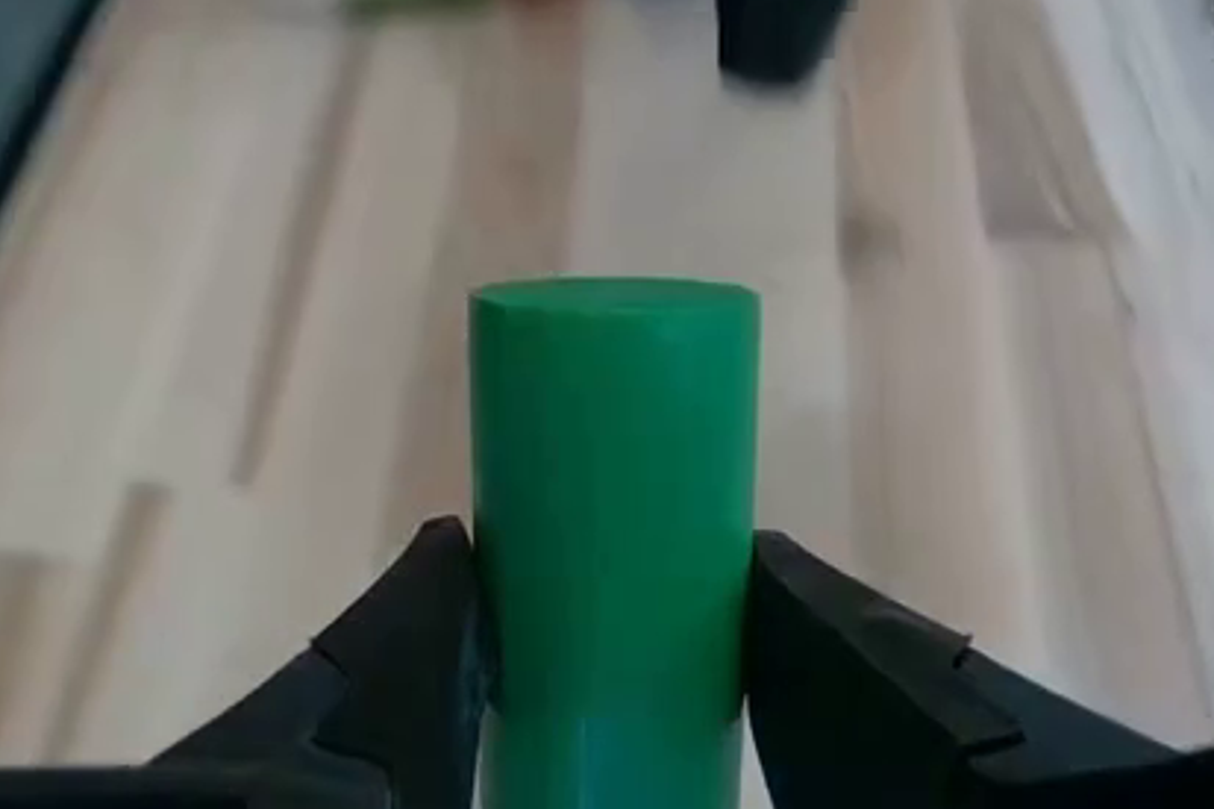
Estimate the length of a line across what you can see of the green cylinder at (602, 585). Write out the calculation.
True span ≈ 2.6 cm
Edges: (486, 585), (745, 585)
Apparent span = 745 - 486 = 259 px
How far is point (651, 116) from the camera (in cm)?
34.3
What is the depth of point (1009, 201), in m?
0.30
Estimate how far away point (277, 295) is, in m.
0.33
